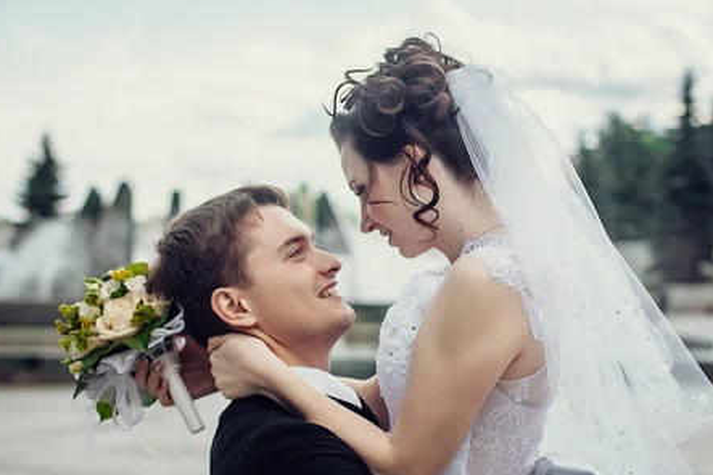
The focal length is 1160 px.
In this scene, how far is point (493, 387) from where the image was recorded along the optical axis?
2149mm

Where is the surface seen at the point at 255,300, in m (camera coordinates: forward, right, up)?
(2.33, -0.20, -0.13)

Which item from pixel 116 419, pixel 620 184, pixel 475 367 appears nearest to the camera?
pixel 475 367

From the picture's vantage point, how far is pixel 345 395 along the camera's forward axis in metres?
2.34

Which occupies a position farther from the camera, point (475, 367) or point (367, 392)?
point (367, 392)

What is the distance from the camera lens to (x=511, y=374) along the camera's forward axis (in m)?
2.21

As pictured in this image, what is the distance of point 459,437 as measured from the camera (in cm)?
209

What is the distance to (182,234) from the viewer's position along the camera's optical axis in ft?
7.76

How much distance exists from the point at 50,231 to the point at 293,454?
89.1ft

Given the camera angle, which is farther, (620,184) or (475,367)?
(620,184)

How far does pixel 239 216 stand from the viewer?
7.77 feet

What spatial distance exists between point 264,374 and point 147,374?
381 mm

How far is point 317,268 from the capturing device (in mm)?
2381

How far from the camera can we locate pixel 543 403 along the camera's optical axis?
2.29 metres

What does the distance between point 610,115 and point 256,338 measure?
218 ft

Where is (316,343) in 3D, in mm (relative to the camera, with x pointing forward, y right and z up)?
(2390, -83, -219)

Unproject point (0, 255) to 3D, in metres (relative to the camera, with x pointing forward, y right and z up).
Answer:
(27.96, -8.50, -0.43)

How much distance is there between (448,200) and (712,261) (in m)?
44.9

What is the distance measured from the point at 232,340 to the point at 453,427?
0.47m

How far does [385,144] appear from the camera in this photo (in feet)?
7.39

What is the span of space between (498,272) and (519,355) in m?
0.17

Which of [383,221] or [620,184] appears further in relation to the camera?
[620,184]

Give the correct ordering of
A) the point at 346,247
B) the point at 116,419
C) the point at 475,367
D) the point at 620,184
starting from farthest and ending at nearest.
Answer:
the point at 620,184 > the point at 346,247 > the point at 116,419 > the point at 475,367
